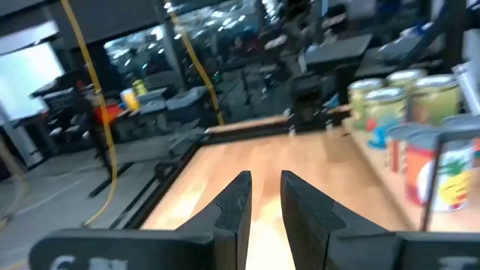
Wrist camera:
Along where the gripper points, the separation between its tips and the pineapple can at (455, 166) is 0.144 m.
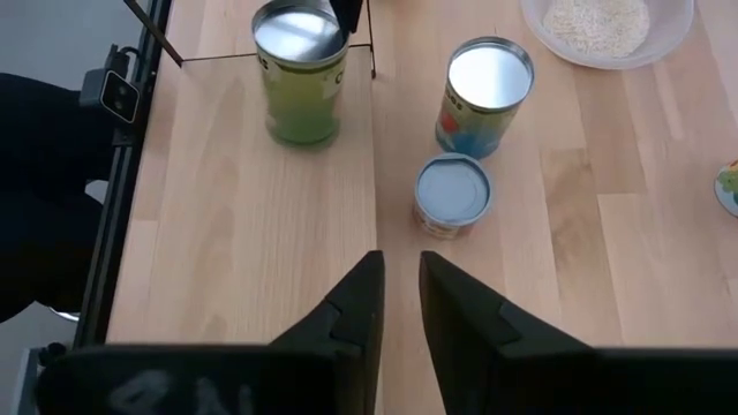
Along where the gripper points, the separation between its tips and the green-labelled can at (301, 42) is 0.185 m.
